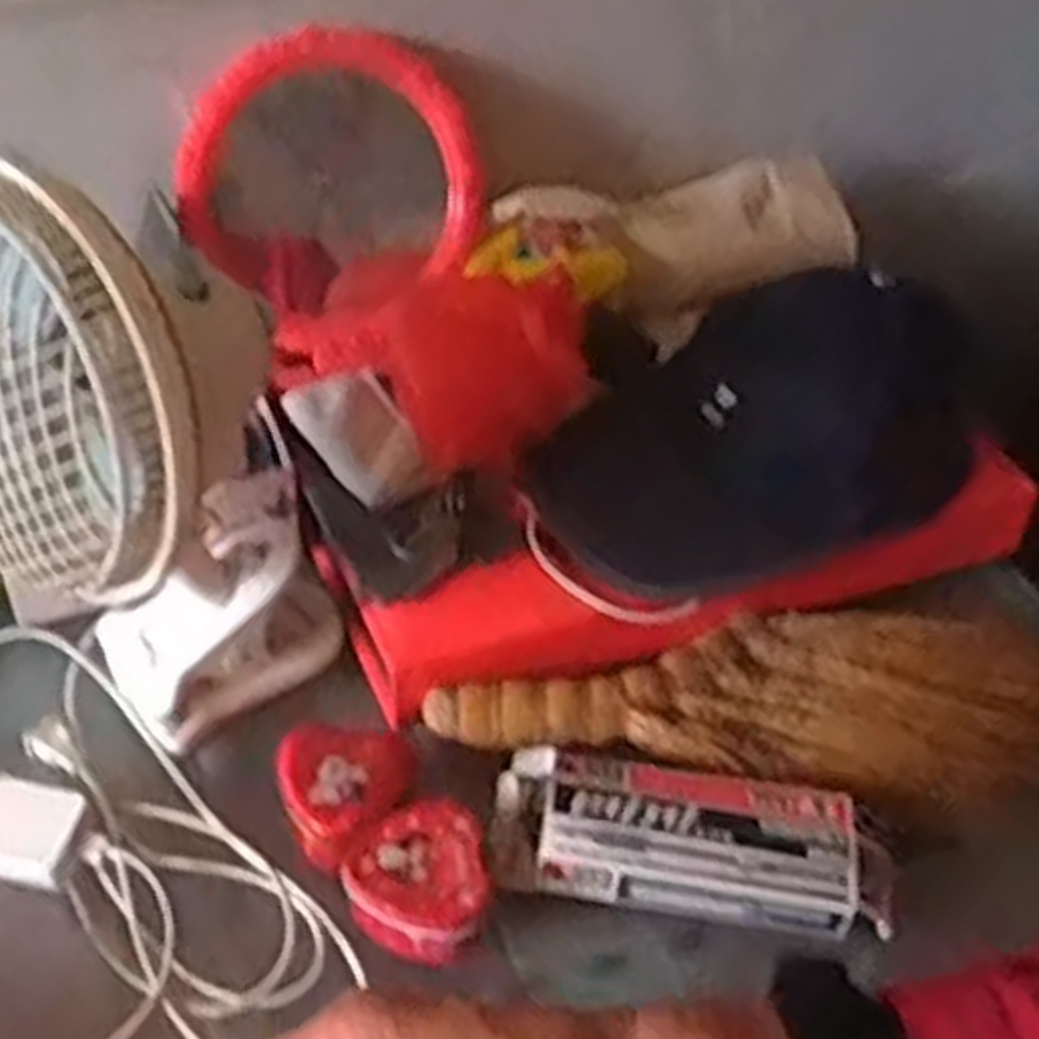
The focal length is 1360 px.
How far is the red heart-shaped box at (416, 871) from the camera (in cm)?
68.1
